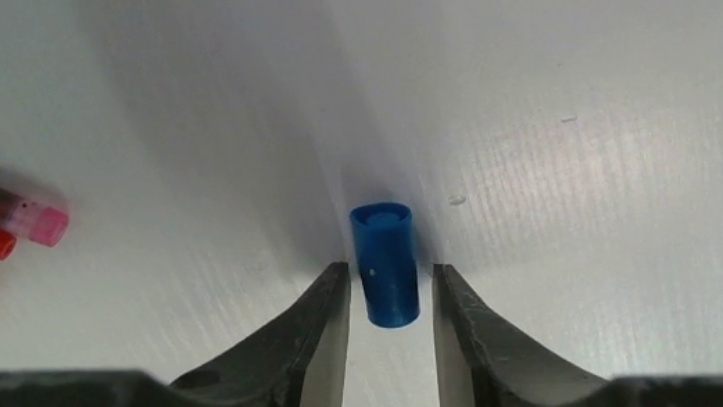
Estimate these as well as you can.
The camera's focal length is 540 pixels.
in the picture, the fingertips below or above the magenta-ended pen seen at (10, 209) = below
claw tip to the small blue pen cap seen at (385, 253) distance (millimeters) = 14
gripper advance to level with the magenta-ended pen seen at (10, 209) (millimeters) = 5
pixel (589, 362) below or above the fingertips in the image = below
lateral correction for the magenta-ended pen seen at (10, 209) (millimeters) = left 94
